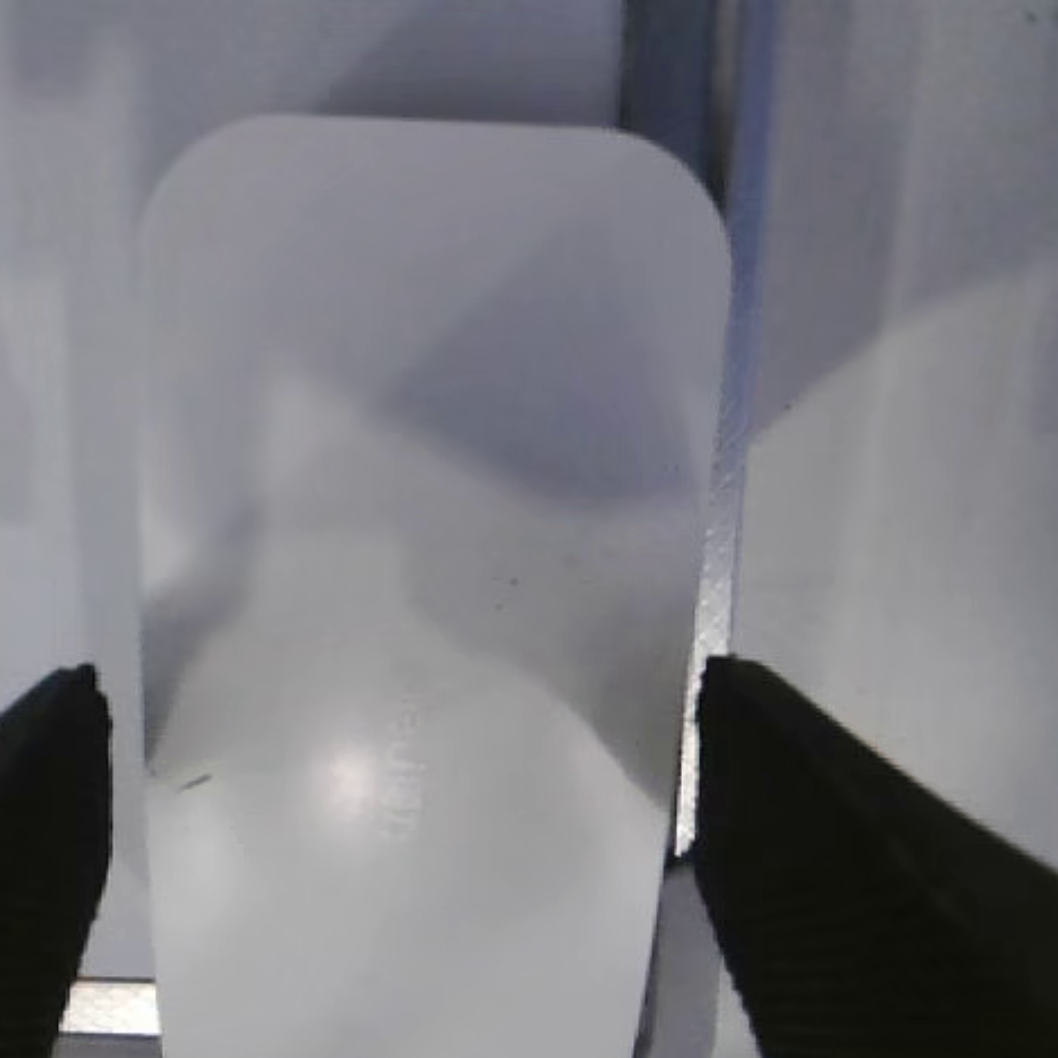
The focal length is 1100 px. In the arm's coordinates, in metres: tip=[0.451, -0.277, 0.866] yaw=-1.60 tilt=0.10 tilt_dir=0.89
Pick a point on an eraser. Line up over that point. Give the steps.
Eraser: at (425, 452)
Spot straight below the gripper: (402, 675)
Gap right in the image: about 0.002 m
Gap up in the image: about 0.027 m
Image right, in the arm's axes = (cos(yaw), sin(yaw)) = (cos(-1.60), sin(-1.60)) = (-0.029, -1.000)
Image up, in the arm's axes = (-sin(yaw), cos(yaw)) = (1.000, -0.029)
Move = gap right * image right + gap up * image up = 0.002 * (-0.029, -1.000) + 0.027 * (1.000, -0.029) = (0.027, -0.003) m
New position = tip + move = (0.451, -0.277) + (0.027, -0.003) = (0.478, -0.280) m
Distance to move = sqrt(0.027^2 + (-0.003)^2) = 0.027 m
Lined up to begin with (within 0.02 m)? 0.027 >= 0.02, so no
